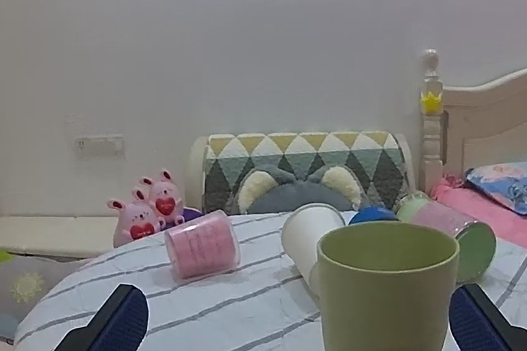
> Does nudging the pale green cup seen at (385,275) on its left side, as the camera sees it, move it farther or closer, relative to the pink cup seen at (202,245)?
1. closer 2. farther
2
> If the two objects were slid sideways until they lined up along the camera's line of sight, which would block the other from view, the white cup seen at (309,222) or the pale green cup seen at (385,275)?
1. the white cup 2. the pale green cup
2
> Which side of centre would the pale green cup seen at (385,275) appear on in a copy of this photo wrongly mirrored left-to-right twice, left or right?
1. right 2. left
1
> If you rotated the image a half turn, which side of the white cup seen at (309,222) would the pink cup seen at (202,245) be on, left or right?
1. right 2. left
1
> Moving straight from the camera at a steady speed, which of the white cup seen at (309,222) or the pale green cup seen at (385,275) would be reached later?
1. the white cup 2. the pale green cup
1
